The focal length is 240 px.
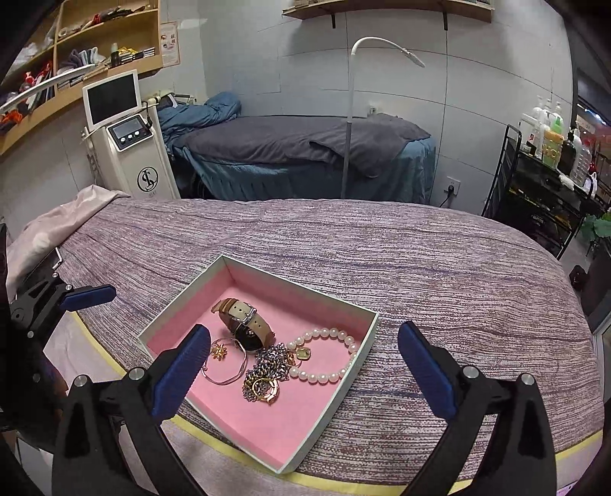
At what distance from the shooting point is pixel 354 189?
74.6cm

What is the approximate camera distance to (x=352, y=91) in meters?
1.101

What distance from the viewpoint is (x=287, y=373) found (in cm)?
20.0

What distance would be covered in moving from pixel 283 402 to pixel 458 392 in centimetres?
16.5

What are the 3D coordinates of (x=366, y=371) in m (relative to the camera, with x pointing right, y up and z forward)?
(0.056, -0.104, 0.190)

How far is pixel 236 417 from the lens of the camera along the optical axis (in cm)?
17.1

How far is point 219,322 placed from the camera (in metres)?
0.258

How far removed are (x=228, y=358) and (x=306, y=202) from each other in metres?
0.312

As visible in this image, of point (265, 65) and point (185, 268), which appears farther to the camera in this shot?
point (265, 65)

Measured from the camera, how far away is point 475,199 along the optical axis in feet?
3.379

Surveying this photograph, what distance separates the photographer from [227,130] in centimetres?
127.9

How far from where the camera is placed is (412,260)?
278 mm

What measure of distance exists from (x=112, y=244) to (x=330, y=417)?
563 mm

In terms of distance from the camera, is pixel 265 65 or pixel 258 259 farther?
pixel 265 65

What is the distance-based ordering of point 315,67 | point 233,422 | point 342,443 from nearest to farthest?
point 342,443
point 233,422
point 315,67

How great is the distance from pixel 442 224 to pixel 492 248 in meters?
0.094

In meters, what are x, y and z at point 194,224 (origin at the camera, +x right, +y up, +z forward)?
(-0.226, 0.067, 0.441)
